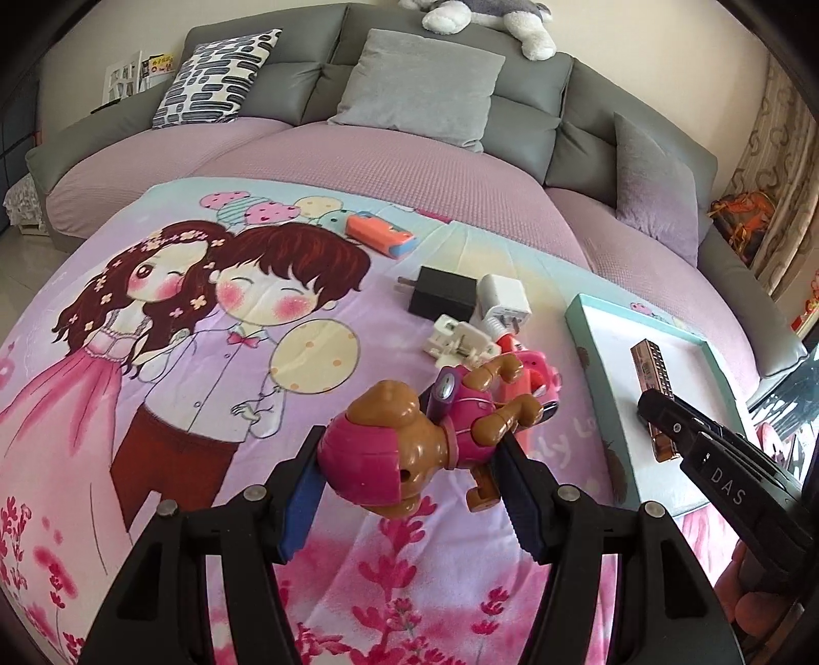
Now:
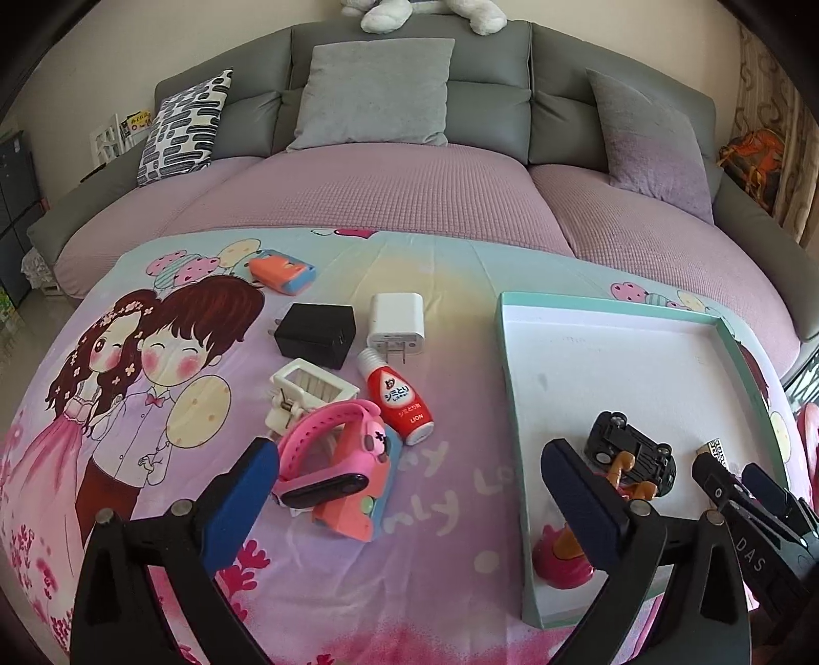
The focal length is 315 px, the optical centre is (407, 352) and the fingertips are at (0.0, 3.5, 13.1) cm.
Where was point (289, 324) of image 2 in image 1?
[425, 283]
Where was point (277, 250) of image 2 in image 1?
[373, 214]
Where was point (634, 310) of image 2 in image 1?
[651, 324]
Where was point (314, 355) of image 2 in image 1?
[457, 314]
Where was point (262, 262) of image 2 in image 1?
[365, 221]
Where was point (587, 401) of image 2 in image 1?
[632, 382]
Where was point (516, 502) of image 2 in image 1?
[602, 443]
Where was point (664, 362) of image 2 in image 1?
[670, 365]
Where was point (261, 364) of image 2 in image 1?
[389, 317]
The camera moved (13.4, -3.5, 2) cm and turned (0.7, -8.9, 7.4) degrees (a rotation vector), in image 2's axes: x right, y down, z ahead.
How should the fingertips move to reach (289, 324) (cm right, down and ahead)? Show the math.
Same point in image 1: (425, 283)
Lens distortion: small
Corrected for the turn = (425, 283) rotated by (-0.7, 8.9, -7.4) degrees = (466, 281)
Parallax in x = 466 - 289 = 177 px
Pixels from centre = 466 - 407 = 59 px
Depth = (focal length * move right - pixels from centre * move ahead) / parallax = (315 * 13.4 - 59 * 2) / 177 = (4221 - 118) / 177 = 4103 / 177 = 23.2 cm
Right of the camera ~ -9.2 cm
Down from the camera ~ -2.1 cm
From the fingertips = (right, down, depth) - fingertips = (-9.2, -2.1, 23.2) - (0.0, 3.5, 13.1) = (-9.2, -5.6, 10.1) cm
Between the fingers? no
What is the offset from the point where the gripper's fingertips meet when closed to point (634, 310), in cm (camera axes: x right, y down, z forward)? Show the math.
Same point in image 1: (651, 324)
Lens distortion: too large to triangulate
Depth by eye ~ 23.7 cm
Right of the camera ~ 21.2 cm
Down from the camera ~ -3.9 cm
From the fingertips = (right, down, depth) - fingertips = (21.2, -3.9, 23.7) - (0.0, 3.5, 13.1) = (21.2, -7.4, 10.6) cm
Between the fingers? no
